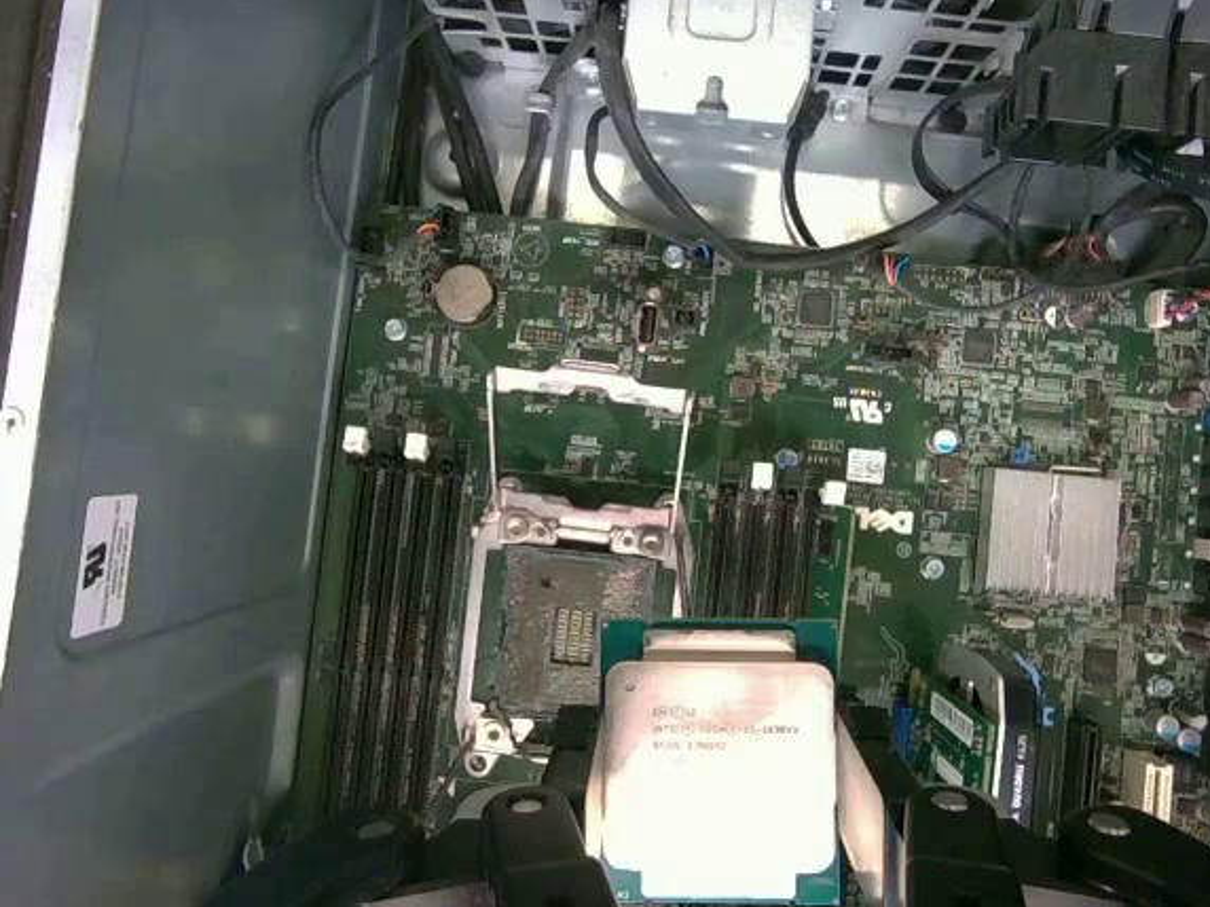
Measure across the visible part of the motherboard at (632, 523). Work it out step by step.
True size ~ 30.1 cm
Endpoints: (329, 513), (1194, 542)
Size in pixels = sqrt((1194 - 329)**2 + (542 - 513)**2) = 865 px
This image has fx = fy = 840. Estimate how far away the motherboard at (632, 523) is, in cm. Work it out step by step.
Depth = focal length * true size / size in pixels = 840 * 30.1 / 865 = 29.2 cm
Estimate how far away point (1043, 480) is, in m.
0.283
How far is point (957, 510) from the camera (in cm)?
29.1
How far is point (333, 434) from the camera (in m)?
0.293
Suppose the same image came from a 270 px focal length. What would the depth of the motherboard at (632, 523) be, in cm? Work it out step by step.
Depth = focal length * true size / size in pixels = 270 * 30.1 / 865 = 9.4 cm
